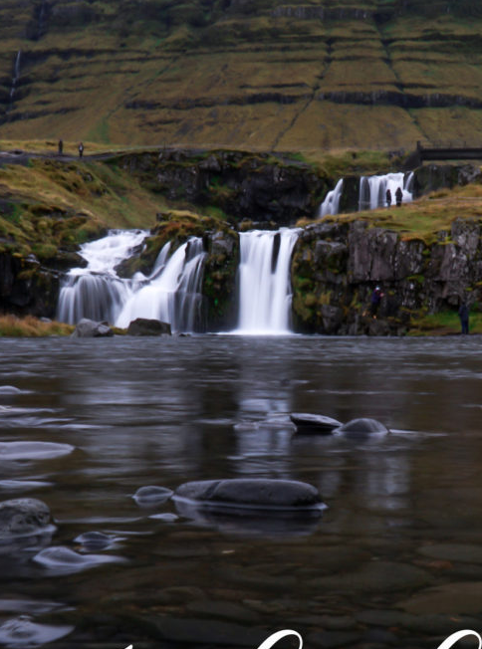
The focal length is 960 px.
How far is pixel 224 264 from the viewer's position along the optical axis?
209ft

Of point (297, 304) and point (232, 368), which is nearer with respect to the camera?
point (232, 368)

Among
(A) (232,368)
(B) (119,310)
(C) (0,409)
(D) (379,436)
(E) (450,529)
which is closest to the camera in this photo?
(E) (450,529)

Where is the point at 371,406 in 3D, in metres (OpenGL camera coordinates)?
(1.47, -0.92, -10.74)

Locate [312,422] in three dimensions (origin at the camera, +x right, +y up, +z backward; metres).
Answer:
(0.59, -0.82, -7.96)

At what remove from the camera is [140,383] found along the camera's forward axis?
15152 mm

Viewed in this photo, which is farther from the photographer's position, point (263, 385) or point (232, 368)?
point (232, 368)

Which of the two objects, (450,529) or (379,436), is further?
(379,436)

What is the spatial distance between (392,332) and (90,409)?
49136mm

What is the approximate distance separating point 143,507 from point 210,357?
21.1 m

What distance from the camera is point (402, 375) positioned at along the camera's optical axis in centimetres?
1762

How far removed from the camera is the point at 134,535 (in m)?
3.91

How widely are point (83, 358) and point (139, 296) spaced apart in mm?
36465

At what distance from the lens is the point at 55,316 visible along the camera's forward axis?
58562 millimetres

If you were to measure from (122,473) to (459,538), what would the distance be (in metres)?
2.40

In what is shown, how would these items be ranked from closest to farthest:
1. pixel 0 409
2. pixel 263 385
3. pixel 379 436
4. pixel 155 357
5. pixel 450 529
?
pixel 450 529 → pixel 379 436 → pixel 0 409 → pixel 263 385 → pixel 155 357

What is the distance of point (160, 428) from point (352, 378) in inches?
346

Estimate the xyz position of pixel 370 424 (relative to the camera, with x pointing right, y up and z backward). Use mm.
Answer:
(1076, -829, -7901)

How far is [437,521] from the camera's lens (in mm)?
4252

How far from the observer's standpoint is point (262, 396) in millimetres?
12265

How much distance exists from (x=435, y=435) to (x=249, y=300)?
184 ft

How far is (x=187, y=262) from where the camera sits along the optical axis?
6443 cm

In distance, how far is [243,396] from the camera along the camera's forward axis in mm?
12317
